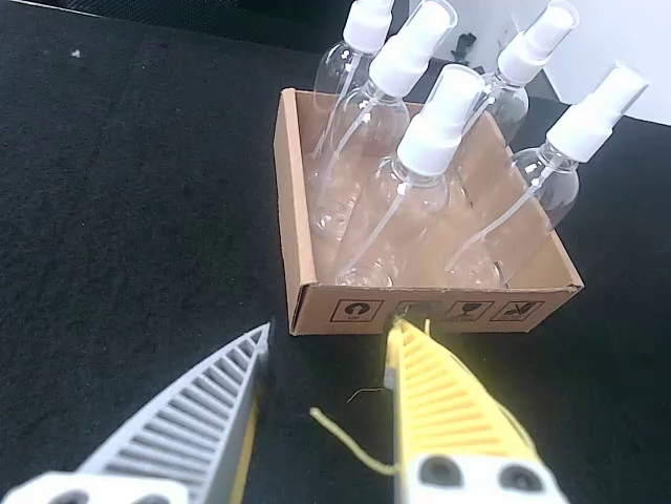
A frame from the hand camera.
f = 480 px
**distance from point x=531, y=286 to point x=118, y=384 (inches)? Digits only.**
9.4

**What depth would a depth sensor at the camera report for point x=306, y=80 (inches)? Digits only.**
16.5

**What's the camera's distance to point x=635, y=221 (inches)? Digits only.**
15.4

**I need to know: is point x=531, y=286 over 8 inches from the camera?**
Yes

**how far is point x=101, y=81 from point x=192, y=90 in real life
I need it in inches. Digits only.**
2.6

**the depth at point x=101, y=81 (inches)? Digits only.**
14.3

**What's the depth of point x=192, y=90 in this frame (inches)? Digits only.**
14.9

